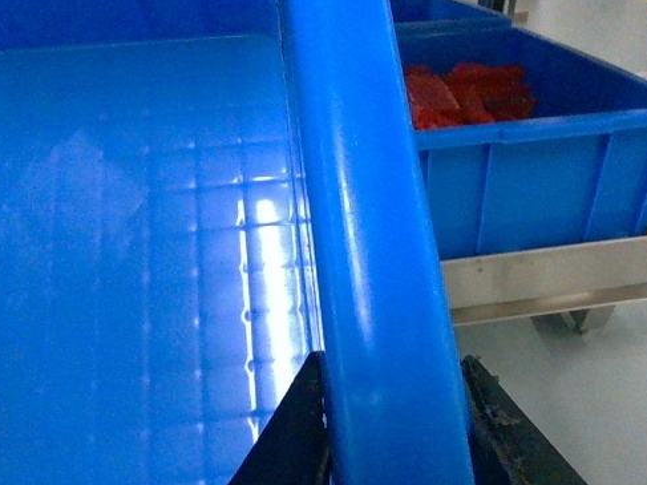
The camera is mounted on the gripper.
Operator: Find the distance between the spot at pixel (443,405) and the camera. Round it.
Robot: 7 cm
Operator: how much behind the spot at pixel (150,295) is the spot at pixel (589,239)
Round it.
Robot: 38 cm
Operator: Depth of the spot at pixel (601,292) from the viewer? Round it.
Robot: 69 cm
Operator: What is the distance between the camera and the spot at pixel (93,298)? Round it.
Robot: 23 cm
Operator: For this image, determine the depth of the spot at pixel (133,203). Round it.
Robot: 25 cm
